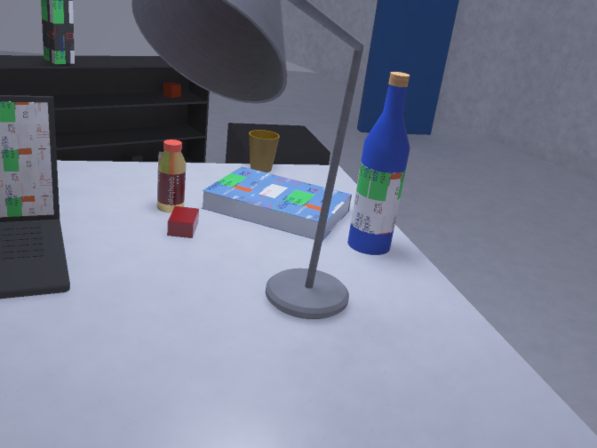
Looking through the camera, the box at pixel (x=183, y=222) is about 102.4 centimetres away.
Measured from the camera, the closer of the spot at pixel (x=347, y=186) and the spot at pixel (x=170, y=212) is the spot at pixel (x=170, y=212).
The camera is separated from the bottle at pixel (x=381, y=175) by 99.8 centimetres.
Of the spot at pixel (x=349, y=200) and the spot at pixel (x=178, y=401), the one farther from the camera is the spot at pixel (x=349, y=200).
